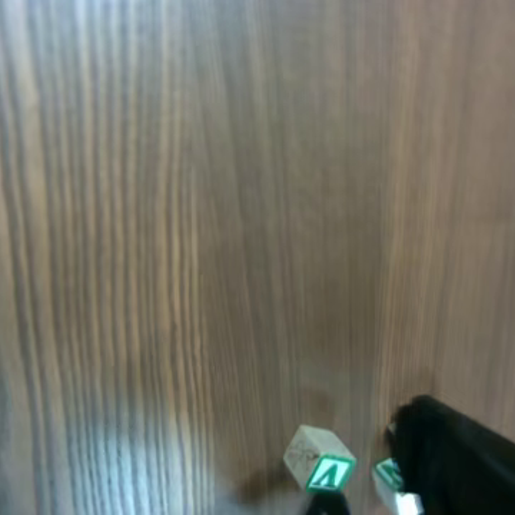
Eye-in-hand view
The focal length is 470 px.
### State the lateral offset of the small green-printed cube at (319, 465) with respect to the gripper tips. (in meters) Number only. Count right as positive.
0.081

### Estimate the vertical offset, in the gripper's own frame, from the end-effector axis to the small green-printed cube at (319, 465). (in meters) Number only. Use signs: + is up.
-0.175

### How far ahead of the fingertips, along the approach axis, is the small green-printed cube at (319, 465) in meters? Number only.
0.135

